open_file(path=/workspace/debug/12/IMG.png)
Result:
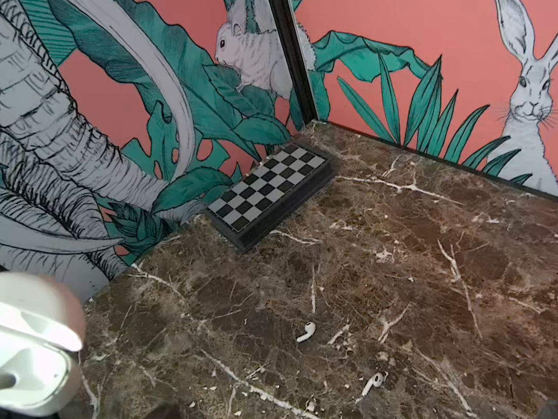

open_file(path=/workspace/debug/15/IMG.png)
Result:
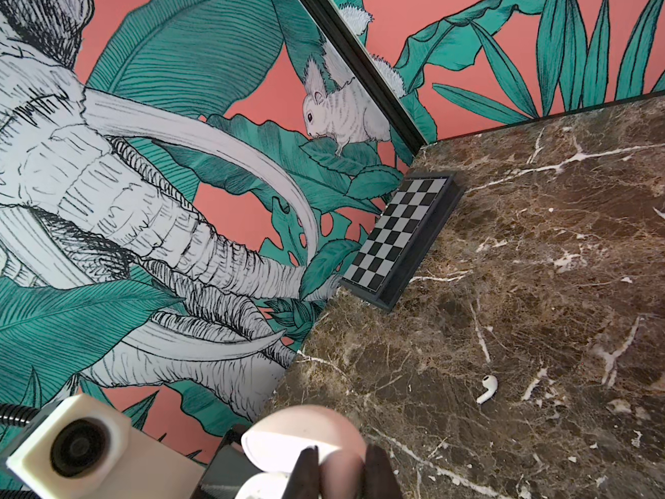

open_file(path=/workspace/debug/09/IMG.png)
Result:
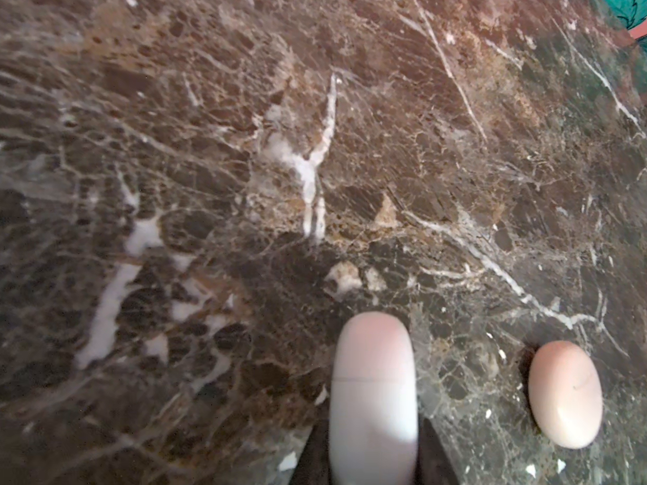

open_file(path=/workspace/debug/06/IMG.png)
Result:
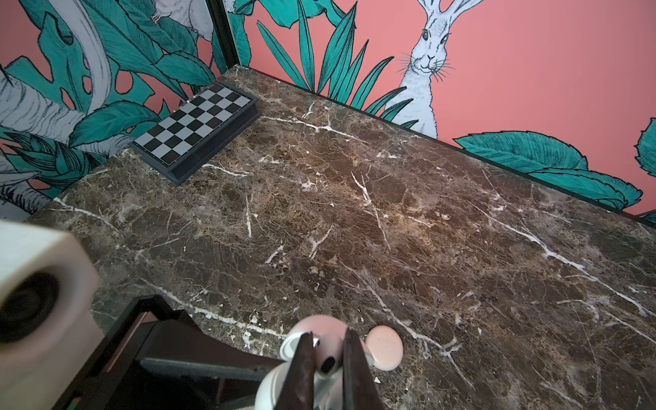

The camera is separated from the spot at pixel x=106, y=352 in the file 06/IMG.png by 11.1 centimeters.
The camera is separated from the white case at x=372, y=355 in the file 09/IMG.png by 8.3 centimeters.
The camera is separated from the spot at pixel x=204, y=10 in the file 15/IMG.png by 59.5 centimeters.
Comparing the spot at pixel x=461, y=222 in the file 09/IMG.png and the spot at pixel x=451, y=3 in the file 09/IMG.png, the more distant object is the spot at pixel x=451, y=3 in the file 09/IMG.png.
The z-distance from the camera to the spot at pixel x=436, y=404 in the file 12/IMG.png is 39.2 centimeters.
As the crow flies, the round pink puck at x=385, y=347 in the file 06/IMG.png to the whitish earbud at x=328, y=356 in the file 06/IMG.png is 24.6 centimeters.
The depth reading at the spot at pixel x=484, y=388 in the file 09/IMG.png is 16.3 centimeters.
